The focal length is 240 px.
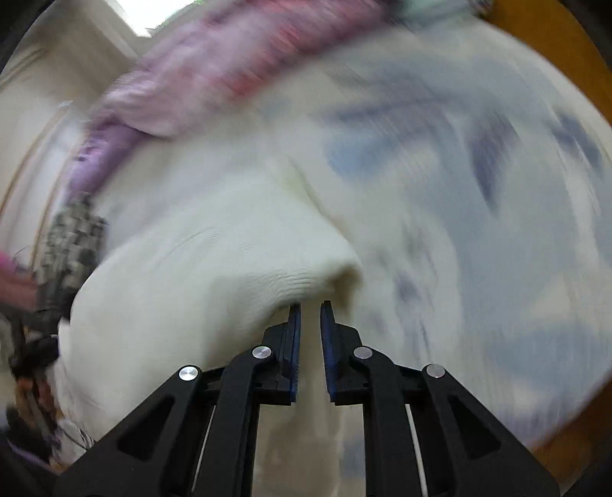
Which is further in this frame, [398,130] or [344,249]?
[398,130]

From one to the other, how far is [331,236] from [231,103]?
528 mm

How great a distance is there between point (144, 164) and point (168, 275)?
67.6cm

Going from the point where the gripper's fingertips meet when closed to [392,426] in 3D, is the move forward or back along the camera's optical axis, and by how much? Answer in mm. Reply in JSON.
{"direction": "back", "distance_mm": 86}

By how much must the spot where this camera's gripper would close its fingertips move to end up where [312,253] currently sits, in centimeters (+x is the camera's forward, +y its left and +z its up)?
(3.1, -0.3, 3.3)

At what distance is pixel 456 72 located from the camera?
1.092 ft

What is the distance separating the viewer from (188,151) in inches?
20.38

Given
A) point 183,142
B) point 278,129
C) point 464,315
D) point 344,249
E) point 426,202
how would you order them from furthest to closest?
point 183,142 > point 278,129 > point 426,202 > point 464,315 > point 344,249

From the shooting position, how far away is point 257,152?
40.5 centimetres

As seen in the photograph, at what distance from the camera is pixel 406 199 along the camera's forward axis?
0.896 ft

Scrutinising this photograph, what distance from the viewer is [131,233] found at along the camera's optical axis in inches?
19.13

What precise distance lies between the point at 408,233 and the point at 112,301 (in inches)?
12.79

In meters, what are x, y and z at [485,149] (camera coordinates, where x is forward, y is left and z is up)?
(0.261, -0.277, 0.153)

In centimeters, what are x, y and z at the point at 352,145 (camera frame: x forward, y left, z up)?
(33.6, -7.2, 16.0)

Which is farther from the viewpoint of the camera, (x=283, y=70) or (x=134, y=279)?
(x=283, y=70)

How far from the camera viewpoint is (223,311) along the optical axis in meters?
0.142

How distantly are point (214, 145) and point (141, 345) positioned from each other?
1.532ft

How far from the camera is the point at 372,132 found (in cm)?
33.5

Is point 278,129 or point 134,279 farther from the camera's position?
point 278,129

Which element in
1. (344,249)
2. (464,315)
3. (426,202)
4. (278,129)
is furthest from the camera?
(278,129)

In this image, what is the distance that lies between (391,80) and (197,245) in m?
0.489

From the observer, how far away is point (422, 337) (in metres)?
0.217

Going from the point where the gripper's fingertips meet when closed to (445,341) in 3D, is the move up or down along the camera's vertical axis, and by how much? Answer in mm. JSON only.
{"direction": "down", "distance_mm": 62}

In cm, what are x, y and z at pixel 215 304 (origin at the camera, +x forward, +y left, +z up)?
(14.4, 5.9, -3.6)

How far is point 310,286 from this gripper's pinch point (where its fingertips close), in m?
0.021

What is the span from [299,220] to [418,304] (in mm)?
156

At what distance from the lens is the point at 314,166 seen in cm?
34.1
